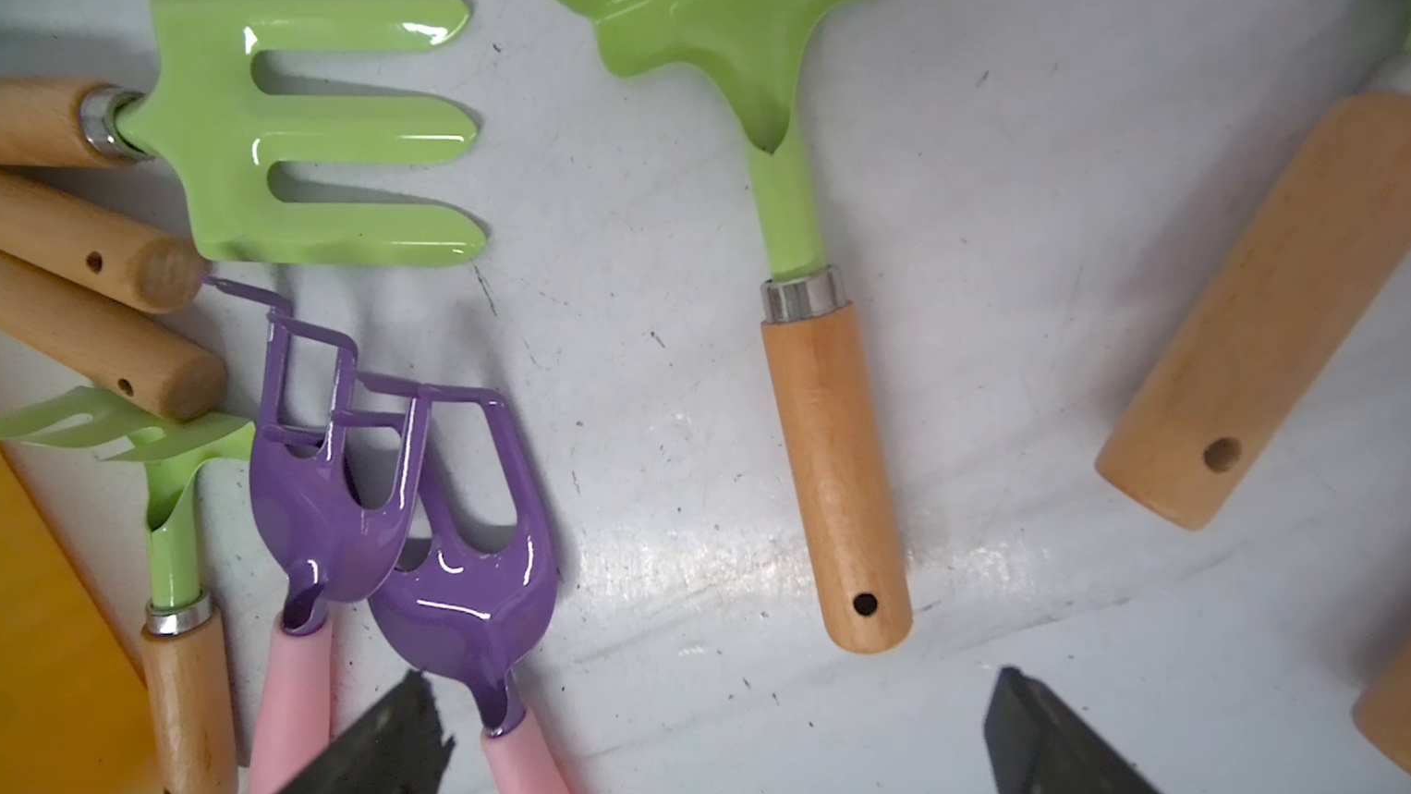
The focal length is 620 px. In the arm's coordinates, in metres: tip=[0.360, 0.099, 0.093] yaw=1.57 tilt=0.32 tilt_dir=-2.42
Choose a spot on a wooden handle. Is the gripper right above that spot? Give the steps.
Wooden handle: pixel (833, 438)
Going straight down, the gripper lands at: (786, 491)
Gap right in the image: about 0.012 m
Gap up in the image: about 0.023 m
Image right, in the arm's axes = (cos(yaw), sin(yaw)) = (cos(1.57), sin(1.57)) = (0.001, 1.000)
Image up, in the arm's axes = (-sin(yaw), cos(yaw)) = (-1.000, 0.001)
Move = gap right * image right + gap up * image up = 0.012 * (0.001, 1.000) + 0.023 * (-1.000, 0.001) = (-0.023, 0.012) m
New position = tip + move = (0.360, 0.099) + (-0.023, 0.012) = (0.337, 0.111) m
Distance to move = sqrt((-0.023)^2 + 0.012^2) = 0.026 m
Lined up (within 0.02 m)? 0.026 >= 0.02, so no
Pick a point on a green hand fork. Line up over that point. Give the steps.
Green hand fork: pixel (301, 120)
Going straight down, the gripper lands at: (786, 491)
Gap right in the image: about -0.132 m
Gap up in the image: about 0.091 m
Image right, in the arm's axes = (cos(yaw), sin(yaw)) = (cos(1.57), sin(1.57)) = (0.001, 1.000)
Image up, in the arm's axes = (-sin(yaw), cos(yaw)) = (-1.000, 0.001)
Move = gap right * image right + gap up * image up = -0.132 * (0.001, 1.000) + 0.091 * (-1.000, 0.001) = (-0.091, -0.132) m
New position = tip + move = (0.360, 0.099) + (-0.091, -0.132) = (0.269, -0.033) m
Distance to move = sqrt((-0.091)^2 + (-0.132)^2) = 0.160 m
Already lined up (within 0.02 m)? 0.160 >= 0.02, so no
